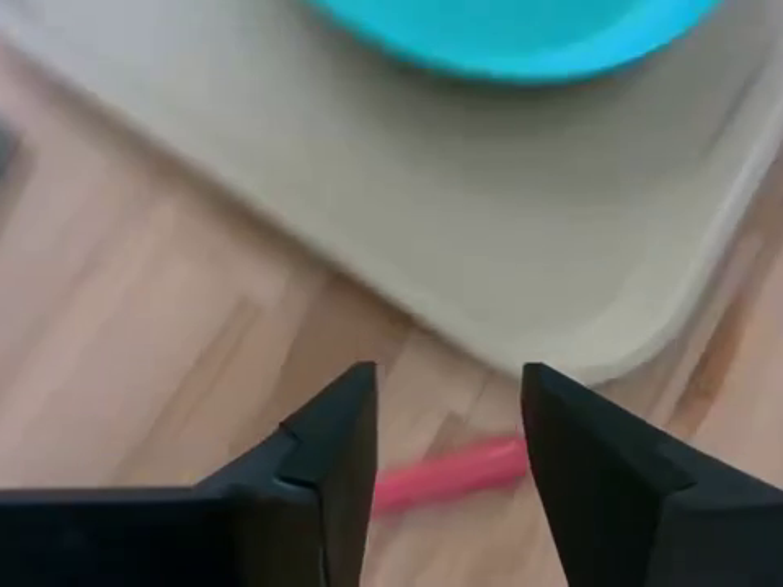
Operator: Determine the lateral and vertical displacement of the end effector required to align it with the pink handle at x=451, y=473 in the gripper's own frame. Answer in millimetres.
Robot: 6 to the right, then 101 down
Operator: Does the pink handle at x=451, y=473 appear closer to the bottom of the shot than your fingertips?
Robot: yes
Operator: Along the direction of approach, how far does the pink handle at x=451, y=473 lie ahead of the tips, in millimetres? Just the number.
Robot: 100
